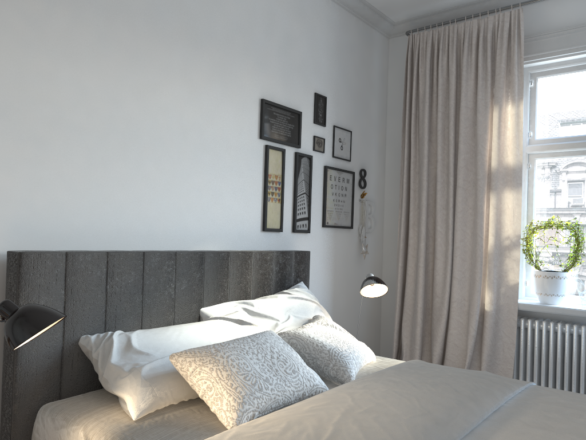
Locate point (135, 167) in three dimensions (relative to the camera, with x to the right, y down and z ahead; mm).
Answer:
(-711, -281, 2288)

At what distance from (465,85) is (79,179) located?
8.44 feet

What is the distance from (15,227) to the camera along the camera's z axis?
1891 mm

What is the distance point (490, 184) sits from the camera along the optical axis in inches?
133

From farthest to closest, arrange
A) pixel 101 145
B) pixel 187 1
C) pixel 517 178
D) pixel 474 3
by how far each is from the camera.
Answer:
1. pixel 474 3
2. pixel 517 178
3. pixel 187 1
4. pixel 101 145

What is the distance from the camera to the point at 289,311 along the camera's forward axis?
2603mm

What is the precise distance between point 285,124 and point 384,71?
1.39 m

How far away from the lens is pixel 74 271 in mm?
1903

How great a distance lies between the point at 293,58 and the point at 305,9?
0.36 metres

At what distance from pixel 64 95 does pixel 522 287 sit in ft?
9.91

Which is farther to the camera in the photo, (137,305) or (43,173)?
(137,305)

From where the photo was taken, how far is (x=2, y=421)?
5.87 ft

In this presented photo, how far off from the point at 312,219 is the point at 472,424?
1930 millimetres

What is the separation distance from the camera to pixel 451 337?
3.40 meters

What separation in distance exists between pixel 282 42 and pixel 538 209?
80.6 inches

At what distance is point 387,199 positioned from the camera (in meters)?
4.06

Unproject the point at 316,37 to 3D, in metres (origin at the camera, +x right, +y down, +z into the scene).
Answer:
(0.16, -1.26, 3.34)

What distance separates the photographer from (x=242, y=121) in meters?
2.81

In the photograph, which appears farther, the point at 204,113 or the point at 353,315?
the point at 353,315

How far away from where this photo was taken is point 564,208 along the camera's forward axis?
337 centimetres

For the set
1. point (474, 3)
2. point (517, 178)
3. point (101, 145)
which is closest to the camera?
point (101, 145)

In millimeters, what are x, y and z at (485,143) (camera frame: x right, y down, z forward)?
(1263, -562, 3329)

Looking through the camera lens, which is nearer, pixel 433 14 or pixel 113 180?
pixel 113 180
